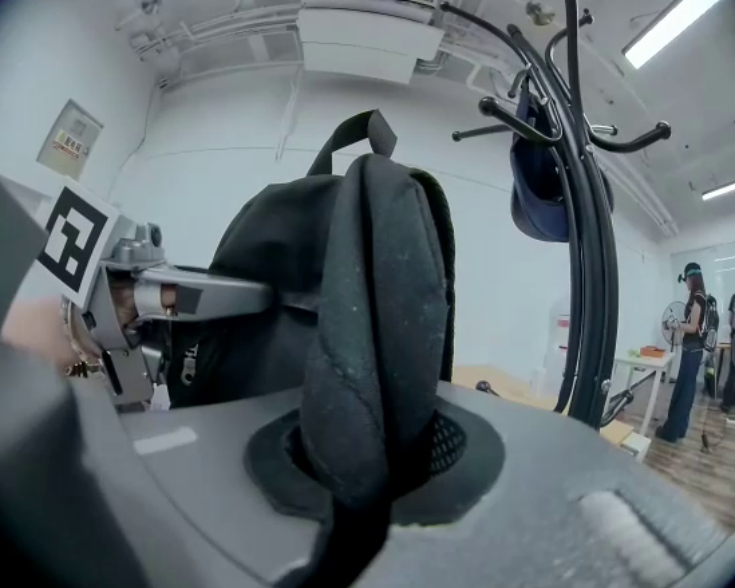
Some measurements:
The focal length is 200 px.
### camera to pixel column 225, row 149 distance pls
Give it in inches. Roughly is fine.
45 in

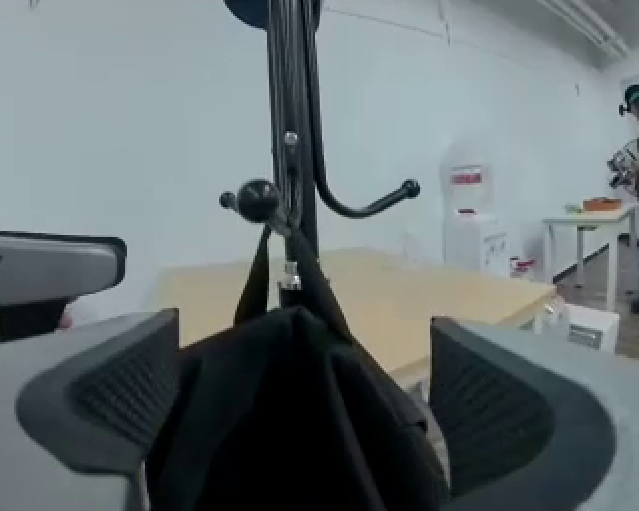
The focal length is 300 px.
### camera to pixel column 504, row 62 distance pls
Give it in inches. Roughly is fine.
76 in

